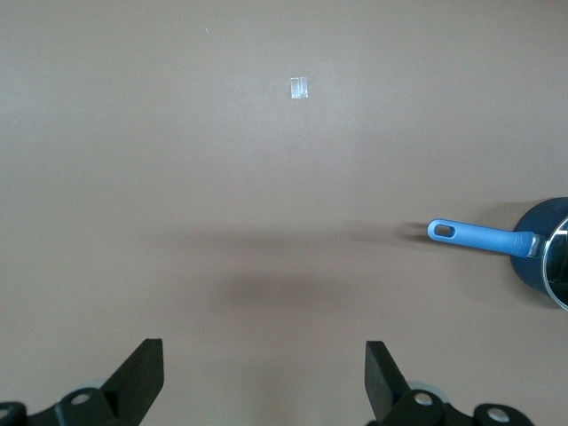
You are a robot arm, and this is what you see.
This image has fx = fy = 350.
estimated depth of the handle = 17.8 in.
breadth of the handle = 1.2 in.
